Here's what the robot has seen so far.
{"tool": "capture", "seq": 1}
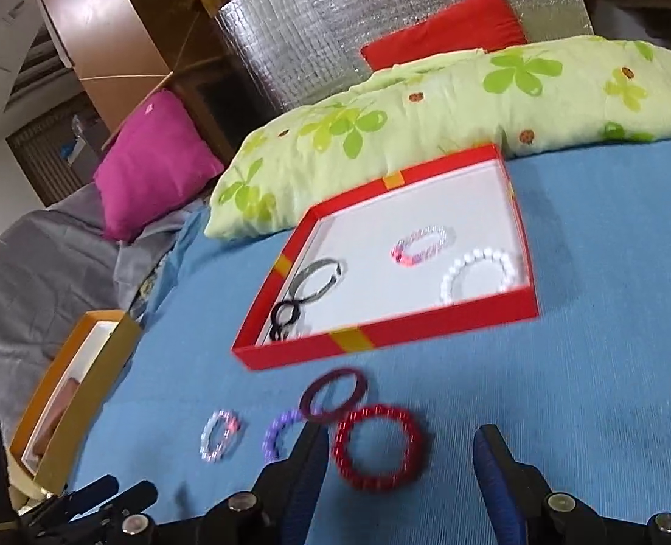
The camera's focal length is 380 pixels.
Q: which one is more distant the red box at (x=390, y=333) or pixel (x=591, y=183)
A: Pixel (x=591, y=183)
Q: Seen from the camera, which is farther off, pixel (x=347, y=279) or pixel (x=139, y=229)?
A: Pixel (x=139, y=229)
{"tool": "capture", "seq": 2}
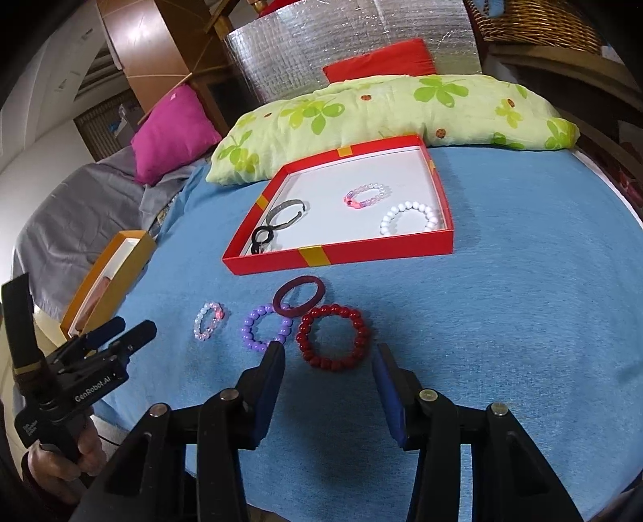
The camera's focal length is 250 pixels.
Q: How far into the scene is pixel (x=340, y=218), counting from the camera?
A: 30.3 cm
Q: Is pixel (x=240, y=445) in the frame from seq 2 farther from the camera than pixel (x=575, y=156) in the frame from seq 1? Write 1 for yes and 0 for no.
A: 0
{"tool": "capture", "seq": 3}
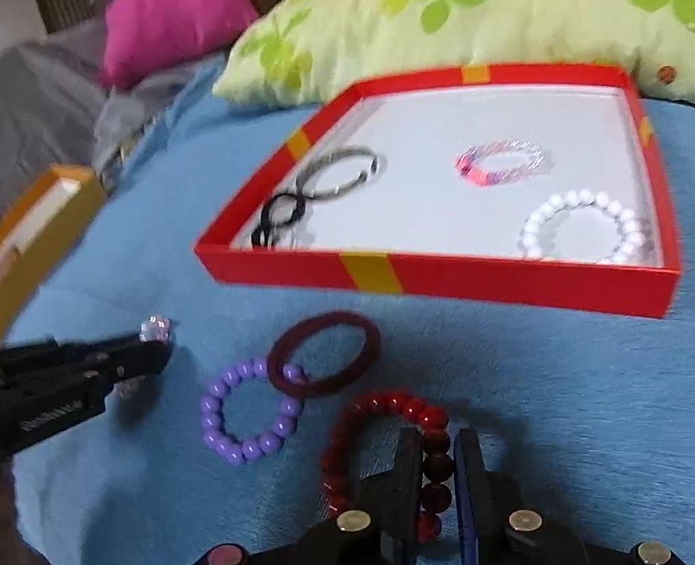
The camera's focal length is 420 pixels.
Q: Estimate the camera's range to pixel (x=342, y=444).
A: 15.6 cm
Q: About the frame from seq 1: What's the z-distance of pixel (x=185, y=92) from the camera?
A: 94.7 cm
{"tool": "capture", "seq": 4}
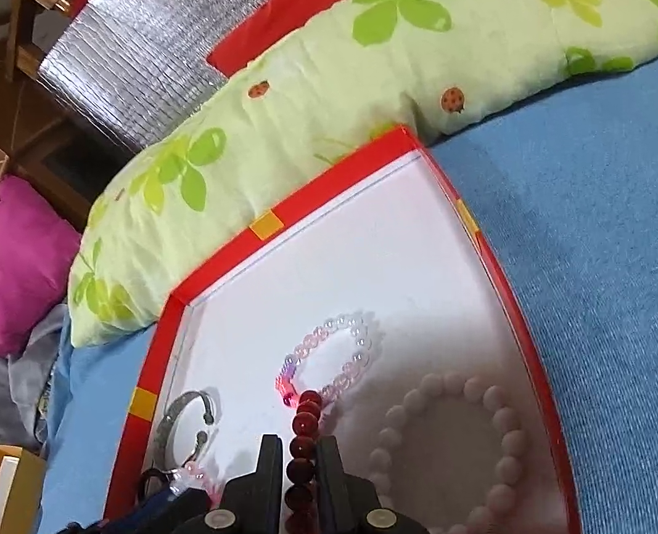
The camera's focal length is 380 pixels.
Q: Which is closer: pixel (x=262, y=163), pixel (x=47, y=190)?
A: Pixel (x=262, y=163)
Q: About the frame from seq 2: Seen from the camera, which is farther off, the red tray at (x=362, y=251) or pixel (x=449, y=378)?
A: The red tray at (x=362, y=251)
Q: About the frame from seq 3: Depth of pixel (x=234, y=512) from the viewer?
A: 15.7 cm
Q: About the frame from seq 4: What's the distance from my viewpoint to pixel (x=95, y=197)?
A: 86.7 cm
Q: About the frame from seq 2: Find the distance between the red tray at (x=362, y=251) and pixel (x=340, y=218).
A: 8.6 cm
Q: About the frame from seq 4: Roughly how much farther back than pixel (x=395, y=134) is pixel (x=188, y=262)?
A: 8.4 cm
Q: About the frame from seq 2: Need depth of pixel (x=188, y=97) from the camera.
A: 64.1 cm
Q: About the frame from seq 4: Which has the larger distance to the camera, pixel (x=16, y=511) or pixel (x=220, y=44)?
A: Pixel (x=220, y=44)
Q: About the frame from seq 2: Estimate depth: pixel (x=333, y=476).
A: 13.7 cm
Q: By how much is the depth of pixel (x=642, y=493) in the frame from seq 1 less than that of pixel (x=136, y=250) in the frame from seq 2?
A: 38.6 cm
